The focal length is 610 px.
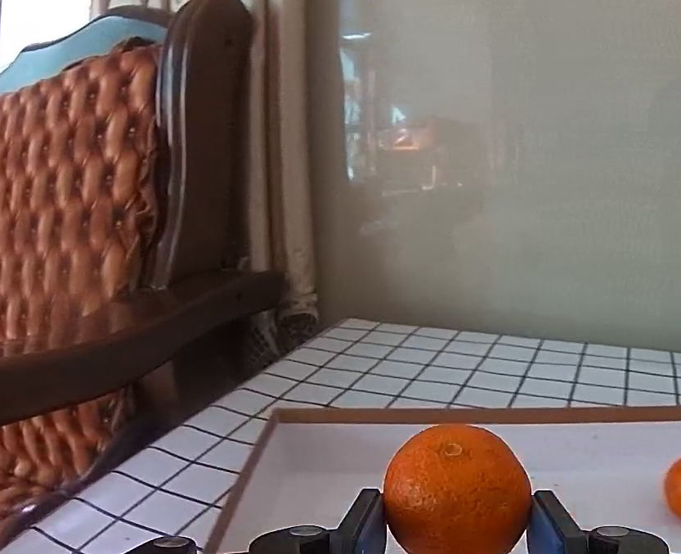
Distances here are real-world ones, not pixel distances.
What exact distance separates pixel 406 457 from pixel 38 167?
73.8 centimetres

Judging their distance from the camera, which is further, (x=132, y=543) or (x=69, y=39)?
(x=69, y=39)

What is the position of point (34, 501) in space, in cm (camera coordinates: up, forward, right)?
(-25.2, 64.5, -38.5)

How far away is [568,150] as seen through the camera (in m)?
0.625

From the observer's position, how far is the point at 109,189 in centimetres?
65.3

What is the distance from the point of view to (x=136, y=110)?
0.650m

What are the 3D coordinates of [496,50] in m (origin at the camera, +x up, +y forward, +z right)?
(0.258, 0.641, 0.164)

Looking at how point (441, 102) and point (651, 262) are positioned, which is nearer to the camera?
point (651, 262)

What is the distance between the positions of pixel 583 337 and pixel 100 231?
55.5 cm

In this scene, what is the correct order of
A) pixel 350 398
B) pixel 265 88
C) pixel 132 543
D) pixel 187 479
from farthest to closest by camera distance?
pixel 265 88, pixel 350 398, pixel 187 479, pixel 132 543

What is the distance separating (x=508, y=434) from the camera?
14.22 inches

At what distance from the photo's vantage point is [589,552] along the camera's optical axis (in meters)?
0.093

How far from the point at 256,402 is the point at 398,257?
0.298 m

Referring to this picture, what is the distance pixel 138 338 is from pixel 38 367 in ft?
0.366

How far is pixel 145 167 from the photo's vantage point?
2.090ft

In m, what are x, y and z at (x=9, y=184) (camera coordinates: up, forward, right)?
(0.138, 0.755, -0.463)

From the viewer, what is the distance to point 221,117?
0.686m

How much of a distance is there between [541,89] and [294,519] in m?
0.515

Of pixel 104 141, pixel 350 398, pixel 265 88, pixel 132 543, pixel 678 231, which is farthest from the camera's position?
pixel 265 88

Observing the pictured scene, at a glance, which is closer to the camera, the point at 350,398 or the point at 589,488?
the point at 589,488

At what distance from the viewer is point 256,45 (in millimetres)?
709

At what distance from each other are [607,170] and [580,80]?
0.104 m

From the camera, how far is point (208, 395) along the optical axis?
65.1 cm
